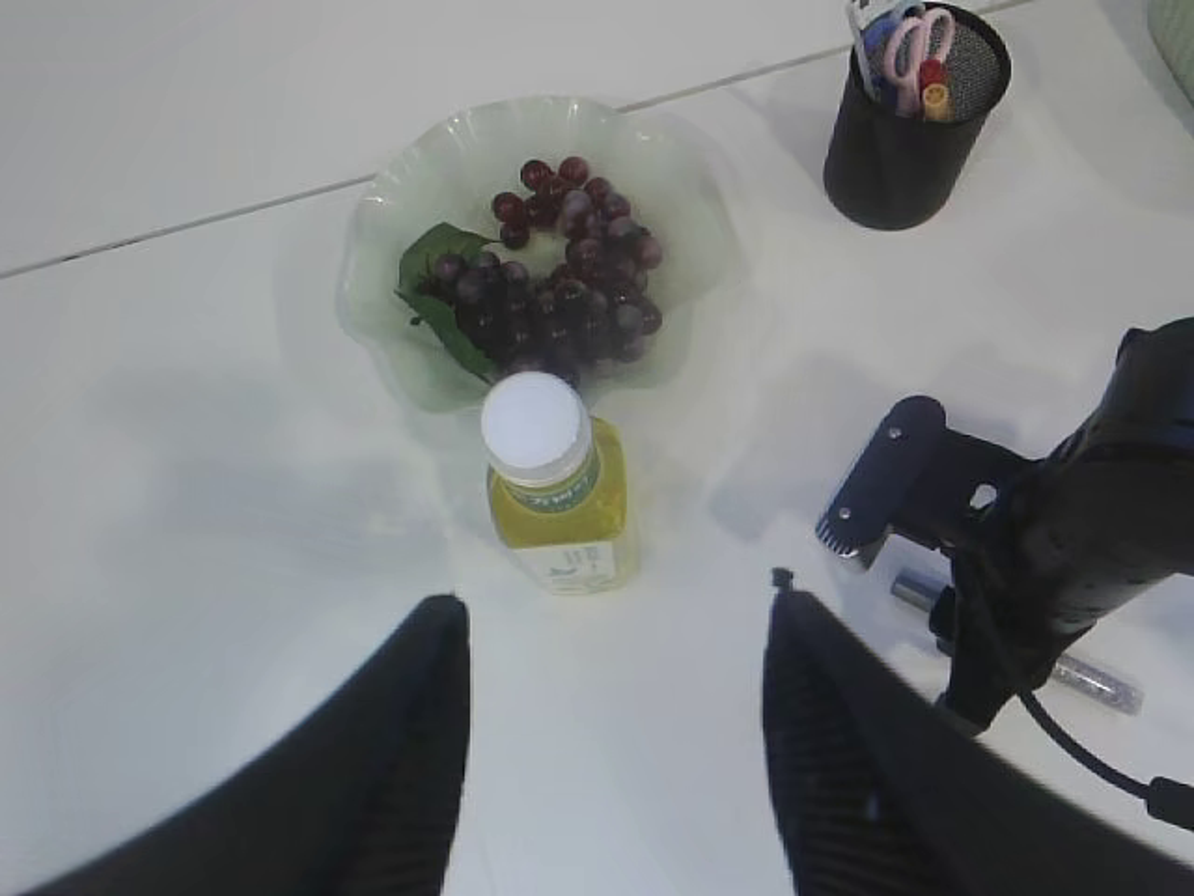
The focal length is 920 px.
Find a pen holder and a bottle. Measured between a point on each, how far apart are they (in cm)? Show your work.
Pen holder: pixel (892, 167), depth: about 52.2 cm
Bottle: pixel (556, 465), depth: about 33.1 cm
Offset across the image: about 24.1 cm
Depth offset = 52.2 - 33.1 = 19.1 cm
Distance = sqrt(offset across the image^2 + depth offset^2) = sqrt(24.1^2 + 19.1^2) = 30.8 cm
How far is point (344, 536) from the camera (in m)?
0.537
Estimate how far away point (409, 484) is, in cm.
54.5
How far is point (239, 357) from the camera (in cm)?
58.6
